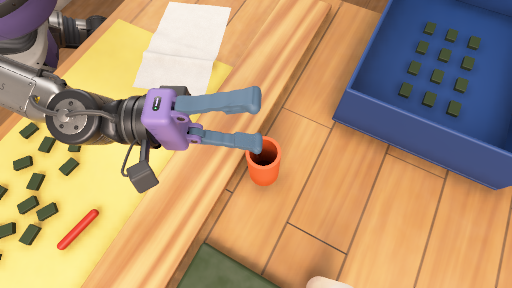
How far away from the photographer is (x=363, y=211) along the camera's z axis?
0.52 meters

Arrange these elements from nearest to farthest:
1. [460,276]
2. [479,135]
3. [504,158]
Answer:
[504,158] < [460,276] < [479,135]

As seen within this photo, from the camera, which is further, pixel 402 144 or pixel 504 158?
pixel 402 144

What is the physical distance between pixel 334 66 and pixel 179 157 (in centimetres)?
41.9

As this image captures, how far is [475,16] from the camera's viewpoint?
694 millimetres

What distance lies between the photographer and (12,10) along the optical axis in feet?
2.50

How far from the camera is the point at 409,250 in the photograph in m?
0.49

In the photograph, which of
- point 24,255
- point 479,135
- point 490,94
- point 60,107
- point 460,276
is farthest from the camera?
point 490,94

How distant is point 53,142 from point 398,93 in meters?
0.77

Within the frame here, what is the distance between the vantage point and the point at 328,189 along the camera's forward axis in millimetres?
541

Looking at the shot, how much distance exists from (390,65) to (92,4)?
199.4 cm

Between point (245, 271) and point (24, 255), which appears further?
point (24, 255)

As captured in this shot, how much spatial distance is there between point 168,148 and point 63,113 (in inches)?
4.79

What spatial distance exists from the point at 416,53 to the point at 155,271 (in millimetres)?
733

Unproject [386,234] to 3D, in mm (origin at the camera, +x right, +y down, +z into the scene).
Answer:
(241, 167, 505)

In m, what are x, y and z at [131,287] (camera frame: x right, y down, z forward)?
(-0.212, 0.244, 0.465)

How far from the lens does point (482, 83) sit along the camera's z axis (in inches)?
24.23

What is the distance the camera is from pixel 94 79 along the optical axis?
66.2cm

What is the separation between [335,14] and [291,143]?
394 mm

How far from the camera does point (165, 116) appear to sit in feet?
0.98

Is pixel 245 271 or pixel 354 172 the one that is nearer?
pixel 245 271

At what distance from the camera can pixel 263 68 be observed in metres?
0.64

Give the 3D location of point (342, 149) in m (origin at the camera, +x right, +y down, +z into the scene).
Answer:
(0.182, 0.012, 0.573)
